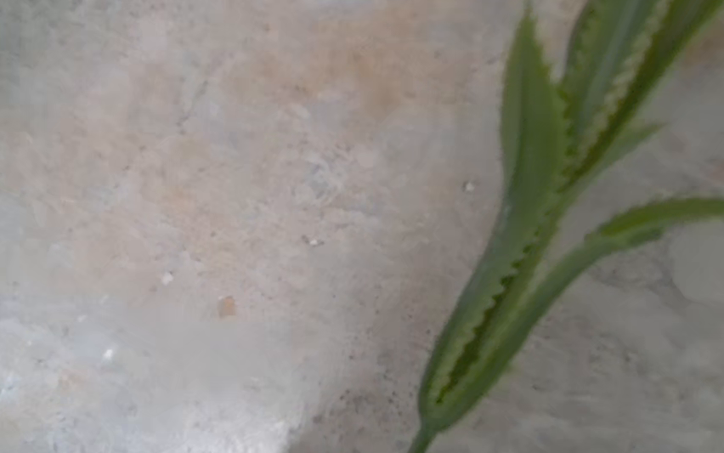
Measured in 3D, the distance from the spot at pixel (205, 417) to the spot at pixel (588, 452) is 3 inches.
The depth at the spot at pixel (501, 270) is 4 inches.
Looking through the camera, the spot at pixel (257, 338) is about 4 inches away.
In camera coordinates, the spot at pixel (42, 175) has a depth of 4 inches.
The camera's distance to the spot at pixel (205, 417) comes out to 4 inches.
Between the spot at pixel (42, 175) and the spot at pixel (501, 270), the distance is 3 inches.
